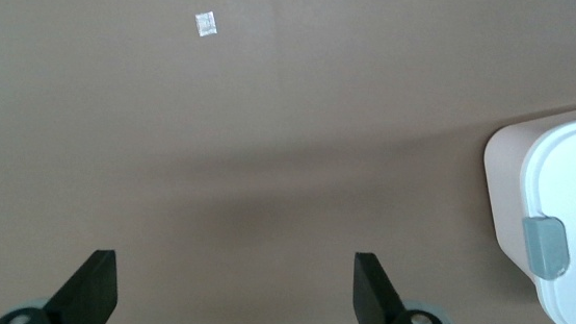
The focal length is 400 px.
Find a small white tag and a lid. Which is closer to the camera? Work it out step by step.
Small white tag: pixel (207, 26), depth ≈ 53.0 cm
Lid: pixel (557, 164), depth ≈ 39.6 cm
Depths: 39.6 < 53.0
Answer: lid
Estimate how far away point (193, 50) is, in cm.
53.4
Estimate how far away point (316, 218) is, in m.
0.562
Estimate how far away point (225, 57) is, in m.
0.534
